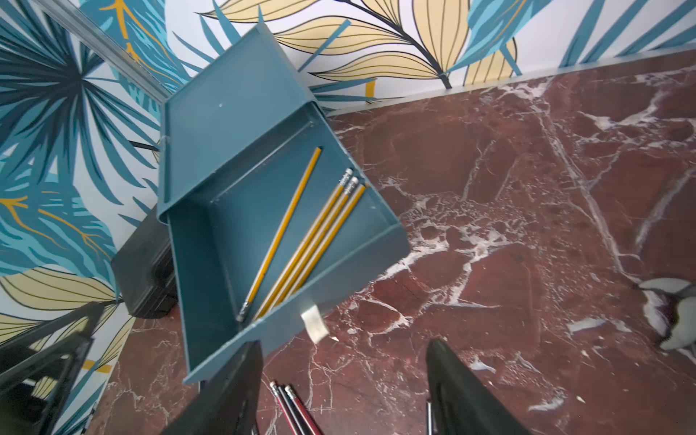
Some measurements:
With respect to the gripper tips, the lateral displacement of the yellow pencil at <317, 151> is 3 cm to the left.
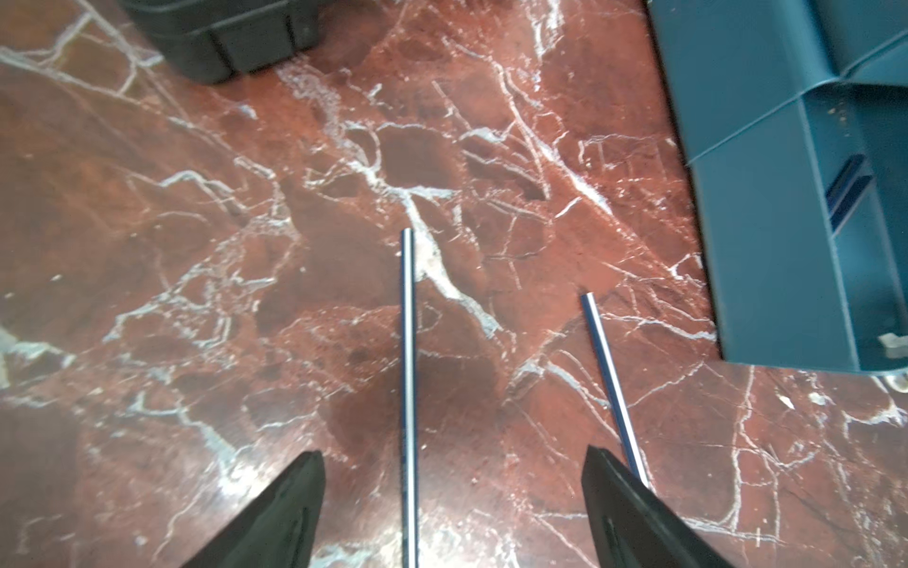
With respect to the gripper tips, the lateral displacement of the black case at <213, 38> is 10 cm to the left.
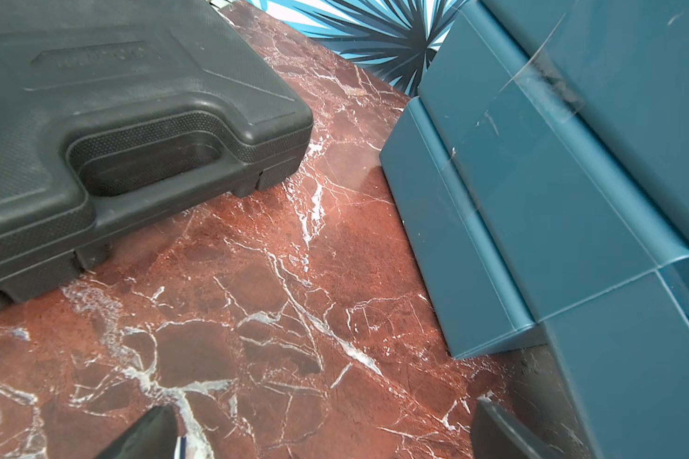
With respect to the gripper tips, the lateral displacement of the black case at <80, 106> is 13 cm to the left.
